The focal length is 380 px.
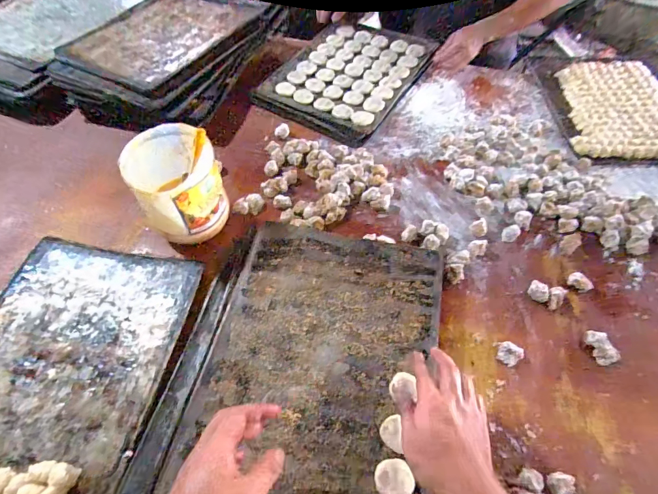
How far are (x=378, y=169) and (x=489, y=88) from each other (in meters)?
0.48

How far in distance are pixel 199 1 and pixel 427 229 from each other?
0.91 metres

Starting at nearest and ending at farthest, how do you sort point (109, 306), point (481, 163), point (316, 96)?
point (109, 306) → point (481, 163) → point (316, 96)

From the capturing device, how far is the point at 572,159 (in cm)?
85.0

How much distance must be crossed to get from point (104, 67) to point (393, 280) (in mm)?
829

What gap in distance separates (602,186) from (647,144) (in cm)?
21.3

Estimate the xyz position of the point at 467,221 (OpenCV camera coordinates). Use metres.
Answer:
(0.277, -0.050, 0.758)

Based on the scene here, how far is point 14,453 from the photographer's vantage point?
0.51m

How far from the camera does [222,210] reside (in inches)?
28.19

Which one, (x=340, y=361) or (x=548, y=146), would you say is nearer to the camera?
(x=340, y=361)

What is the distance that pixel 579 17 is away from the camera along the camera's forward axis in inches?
69.44

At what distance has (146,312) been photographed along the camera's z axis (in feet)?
2.10

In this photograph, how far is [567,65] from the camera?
3.497 ft

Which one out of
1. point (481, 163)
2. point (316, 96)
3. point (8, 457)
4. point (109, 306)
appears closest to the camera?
point (8, 457)

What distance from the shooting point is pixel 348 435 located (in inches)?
19.97

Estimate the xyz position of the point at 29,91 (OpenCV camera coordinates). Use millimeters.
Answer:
(-697, -362, 883)

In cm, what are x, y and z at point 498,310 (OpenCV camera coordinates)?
(29.3, 10.9, 65.7)

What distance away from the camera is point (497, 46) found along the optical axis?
3.486ft

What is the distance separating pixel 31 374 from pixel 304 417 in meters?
0.43

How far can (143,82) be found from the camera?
869mm

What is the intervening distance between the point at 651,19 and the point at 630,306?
1.67 meters

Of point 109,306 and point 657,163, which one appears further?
point 657,163

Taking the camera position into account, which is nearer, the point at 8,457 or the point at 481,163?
the point at 8,457
